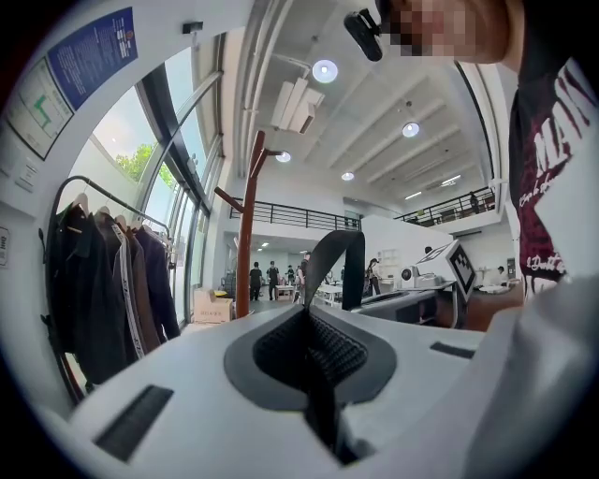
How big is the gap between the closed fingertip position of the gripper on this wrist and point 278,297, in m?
5.338

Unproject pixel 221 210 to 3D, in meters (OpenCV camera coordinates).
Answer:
(-2.233, -0.749, 3.638)

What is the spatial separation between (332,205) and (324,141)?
8.893 ft

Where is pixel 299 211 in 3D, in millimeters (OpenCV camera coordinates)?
(-69, -1031, 5598)

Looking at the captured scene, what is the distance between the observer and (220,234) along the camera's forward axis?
3.781 metres

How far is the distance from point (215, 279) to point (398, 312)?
4.190m

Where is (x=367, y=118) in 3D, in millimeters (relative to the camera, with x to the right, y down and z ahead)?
(2226, -3997, 3629)

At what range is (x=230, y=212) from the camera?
4.714 meters

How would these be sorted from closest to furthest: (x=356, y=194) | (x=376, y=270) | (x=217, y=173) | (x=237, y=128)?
(x=237, y=128)
(x=217, y=173)
(x=376, y=270)
(x=356, y=194)

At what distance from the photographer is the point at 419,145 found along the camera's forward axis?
156.79 inches

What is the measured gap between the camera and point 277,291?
495.5cm

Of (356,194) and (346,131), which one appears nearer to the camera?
(346,131)

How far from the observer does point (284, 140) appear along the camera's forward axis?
4569mm

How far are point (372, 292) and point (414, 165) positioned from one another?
235.22 inches

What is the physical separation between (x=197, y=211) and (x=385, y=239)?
628.9cm

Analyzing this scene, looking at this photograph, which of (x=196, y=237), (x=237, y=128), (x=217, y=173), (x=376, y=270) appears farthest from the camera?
(x=376, y=270)

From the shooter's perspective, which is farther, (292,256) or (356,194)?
(356,194)

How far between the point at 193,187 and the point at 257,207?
9.918 feet

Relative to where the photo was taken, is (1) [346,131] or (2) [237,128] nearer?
(2) [237,128]

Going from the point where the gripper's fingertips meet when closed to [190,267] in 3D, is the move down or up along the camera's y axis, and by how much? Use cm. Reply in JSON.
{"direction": "down", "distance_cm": 51.3}

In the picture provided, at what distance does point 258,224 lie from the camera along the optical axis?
194.97 inches

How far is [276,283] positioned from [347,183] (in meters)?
5.812

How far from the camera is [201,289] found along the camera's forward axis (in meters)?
2.391

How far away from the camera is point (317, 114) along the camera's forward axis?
355.4 cm

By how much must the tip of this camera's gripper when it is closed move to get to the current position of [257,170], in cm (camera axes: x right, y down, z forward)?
(-12.7, -24.0, 25.3)

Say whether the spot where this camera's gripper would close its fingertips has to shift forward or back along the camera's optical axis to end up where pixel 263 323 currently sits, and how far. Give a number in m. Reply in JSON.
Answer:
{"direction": "back", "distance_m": 0.041}

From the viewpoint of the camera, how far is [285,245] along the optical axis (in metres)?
5.723
